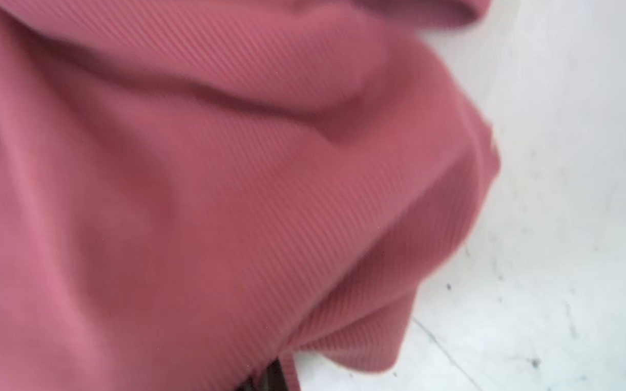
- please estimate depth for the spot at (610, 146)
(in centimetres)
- 13.6 centimetres.
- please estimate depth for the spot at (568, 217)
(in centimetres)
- 13.7 centimetres.
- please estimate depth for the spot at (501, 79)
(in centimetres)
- 13.7 centimetres.
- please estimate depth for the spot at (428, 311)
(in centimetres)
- 13.8 centimetres.
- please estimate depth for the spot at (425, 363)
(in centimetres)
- 13.9 centimetres.
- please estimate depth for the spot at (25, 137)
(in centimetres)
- 7.0 centimetres.
